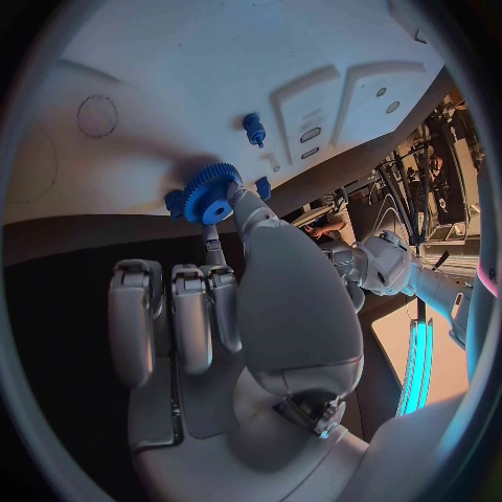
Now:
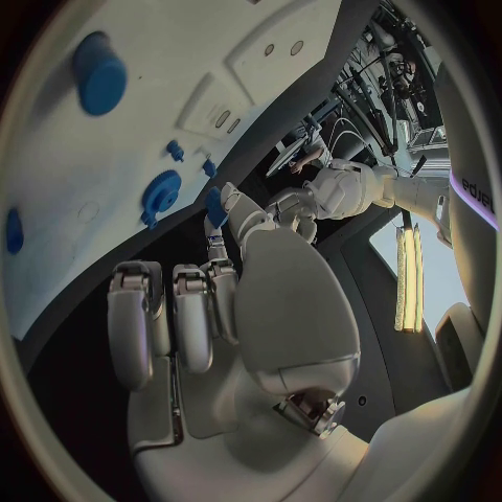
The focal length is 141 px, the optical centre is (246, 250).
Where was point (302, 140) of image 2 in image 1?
[328, 208]
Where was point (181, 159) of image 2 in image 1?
[259, 143]
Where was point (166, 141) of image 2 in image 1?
[249, 109]
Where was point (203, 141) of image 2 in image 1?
[277, 148]
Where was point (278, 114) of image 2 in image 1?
[335, 169]
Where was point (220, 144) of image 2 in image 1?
[287, 165]
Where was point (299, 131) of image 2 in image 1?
[326, 198]
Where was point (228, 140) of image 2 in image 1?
[295, 167]
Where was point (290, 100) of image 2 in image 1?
[349, 160]
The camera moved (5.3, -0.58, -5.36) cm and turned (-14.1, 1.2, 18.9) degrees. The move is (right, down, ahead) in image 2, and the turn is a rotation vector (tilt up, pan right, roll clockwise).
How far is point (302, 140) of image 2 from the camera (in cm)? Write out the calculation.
In image 1: (328, 208)
Lens distortion: too large to triangulate
Estimated depth ≈ 132.0 cm
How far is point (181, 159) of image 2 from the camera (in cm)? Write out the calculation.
In image 1: (259, 143)
Lens distortion: too large to triangulate
Estimated depth ≈ 12.8 cm
